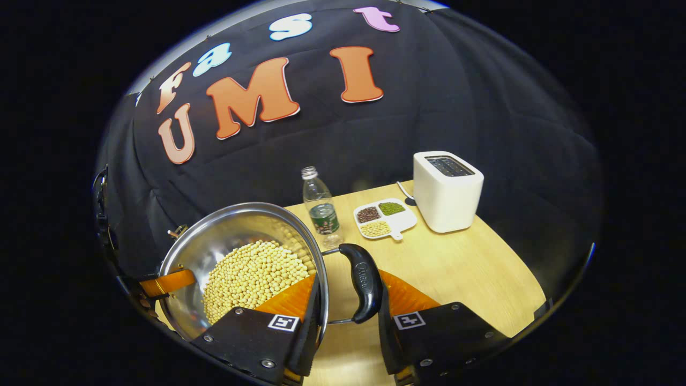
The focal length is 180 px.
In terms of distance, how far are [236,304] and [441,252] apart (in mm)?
395

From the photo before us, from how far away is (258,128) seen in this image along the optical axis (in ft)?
1.78

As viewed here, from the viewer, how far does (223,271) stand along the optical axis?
6.99 inches

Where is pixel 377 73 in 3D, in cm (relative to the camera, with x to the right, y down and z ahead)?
(13.1, -53.8, 47.8)

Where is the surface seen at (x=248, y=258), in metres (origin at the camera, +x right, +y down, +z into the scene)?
(-0.128, 0.094, 0.192)

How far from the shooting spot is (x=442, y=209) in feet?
1.08

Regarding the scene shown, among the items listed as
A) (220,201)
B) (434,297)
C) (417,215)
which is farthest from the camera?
(220,201)

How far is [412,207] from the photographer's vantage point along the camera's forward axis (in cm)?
49.3

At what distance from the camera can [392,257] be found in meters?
0.35

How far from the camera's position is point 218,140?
529 mm

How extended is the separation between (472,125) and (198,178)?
1331 millimetres

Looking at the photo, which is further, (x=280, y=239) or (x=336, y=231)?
(x=336, y=231)

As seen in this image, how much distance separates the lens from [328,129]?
59.7cm

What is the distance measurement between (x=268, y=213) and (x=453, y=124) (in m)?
0.80

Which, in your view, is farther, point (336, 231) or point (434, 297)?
point (336, 231)

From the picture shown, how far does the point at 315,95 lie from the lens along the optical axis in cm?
51.4

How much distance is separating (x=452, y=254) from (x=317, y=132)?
2.017 feet

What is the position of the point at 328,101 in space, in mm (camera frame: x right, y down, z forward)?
(-53, -401, 535)

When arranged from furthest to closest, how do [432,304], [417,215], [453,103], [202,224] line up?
[453,103]
[417,215]
[202,224]
[432,304]

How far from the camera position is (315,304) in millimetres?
88

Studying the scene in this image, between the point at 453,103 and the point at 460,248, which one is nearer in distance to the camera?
the point at 460,248

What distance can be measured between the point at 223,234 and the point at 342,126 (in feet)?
1.86

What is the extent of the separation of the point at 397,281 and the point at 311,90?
0.66 meters
